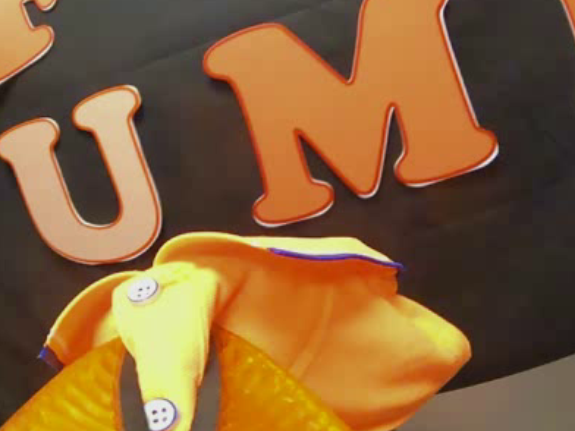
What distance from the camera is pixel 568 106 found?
640 millimetres

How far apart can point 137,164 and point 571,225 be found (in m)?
0.731

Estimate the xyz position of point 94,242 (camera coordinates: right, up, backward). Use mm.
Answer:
(-344, -64, -822)

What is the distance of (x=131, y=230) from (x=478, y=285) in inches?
23.46

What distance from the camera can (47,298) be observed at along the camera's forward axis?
35.01 inches

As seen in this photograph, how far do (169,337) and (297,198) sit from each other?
0.609m

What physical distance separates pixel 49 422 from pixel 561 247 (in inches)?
31.41

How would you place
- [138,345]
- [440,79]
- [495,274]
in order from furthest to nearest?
[495,274]
[440,79]
[138,345]

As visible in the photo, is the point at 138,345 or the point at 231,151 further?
the point at 231,151

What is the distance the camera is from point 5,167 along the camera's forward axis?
2.658ft

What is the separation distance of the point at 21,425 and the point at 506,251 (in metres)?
0.755

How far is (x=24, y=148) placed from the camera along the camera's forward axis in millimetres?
783

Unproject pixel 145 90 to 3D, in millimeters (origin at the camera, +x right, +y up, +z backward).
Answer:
(-223, 229, -718)

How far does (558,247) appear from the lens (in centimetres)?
70.6

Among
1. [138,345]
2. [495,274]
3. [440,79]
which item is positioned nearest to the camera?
[138,345]

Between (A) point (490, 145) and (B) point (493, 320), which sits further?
(B) point (493, 320)

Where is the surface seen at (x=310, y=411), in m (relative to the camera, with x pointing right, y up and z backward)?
(0.008, -0.055, -0.109)

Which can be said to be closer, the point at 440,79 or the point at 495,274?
the point at 440,79

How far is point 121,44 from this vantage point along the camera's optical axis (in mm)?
711

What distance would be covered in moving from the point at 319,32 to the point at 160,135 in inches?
12.21

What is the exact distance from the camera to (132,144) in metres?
0.745

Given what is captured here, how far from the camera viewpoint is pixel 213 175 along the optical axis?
0.744 metres

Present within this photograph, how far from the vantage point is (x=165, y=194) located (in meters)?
0.768
